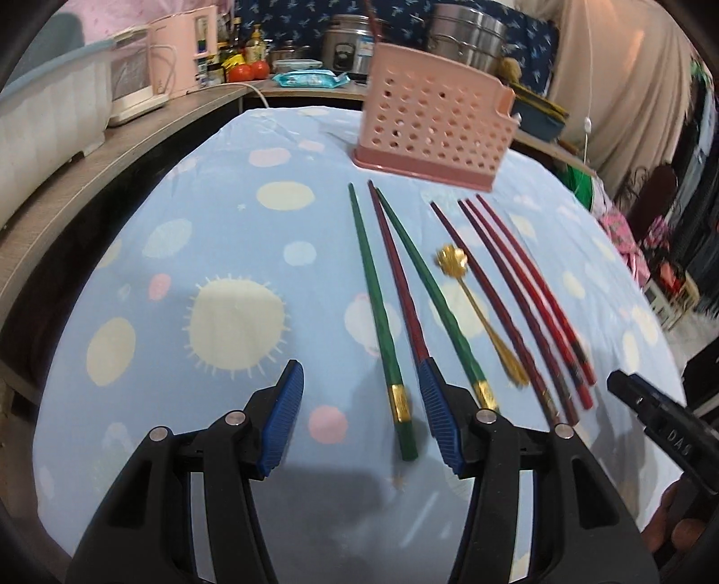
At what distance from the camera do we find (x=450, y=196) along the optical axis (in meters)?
0.277

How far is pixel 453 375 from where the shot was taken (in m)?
0.148

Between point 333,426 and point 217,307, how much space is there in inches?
3.86

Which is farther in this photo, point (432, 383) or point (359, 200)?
point (359, 200)

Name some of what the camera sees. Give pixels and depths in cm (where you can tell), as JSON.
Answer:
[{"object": "gold spoon", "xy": [477, 311], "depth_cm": 18.2}, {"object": "dark stick", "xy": [372, 19]}, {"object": "green chopstick", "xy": [376, 306], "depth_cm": 17.2}, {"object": "dotted blue tablecloth", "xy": [202, 269], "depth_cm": 17.0}]

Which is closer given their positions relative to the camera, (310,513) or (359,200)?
(310,513)

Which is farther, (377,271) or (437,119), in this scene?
(437,119)

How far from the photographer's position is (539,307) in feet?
0.633

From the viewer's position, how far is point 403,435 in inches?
4.86

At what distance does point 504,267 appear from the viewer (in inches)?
8.46

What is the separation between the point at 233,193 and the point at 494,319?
9.71 inches

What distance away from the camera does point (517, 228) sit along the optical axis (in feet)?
0.865

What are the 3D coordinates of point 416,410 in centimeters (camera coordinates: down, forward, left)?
(6.2, 13.3, -3.0)

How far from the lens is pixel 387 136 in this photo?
26.4 cm

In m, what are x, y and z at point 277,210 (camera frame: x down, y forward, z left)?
(-0.068, 0.219, 0.070)

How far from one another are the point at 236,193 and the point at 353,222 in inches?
4.54

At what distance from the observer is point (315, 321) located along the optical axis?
159mm

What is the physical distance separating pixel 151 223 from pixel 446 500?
0.979 feet
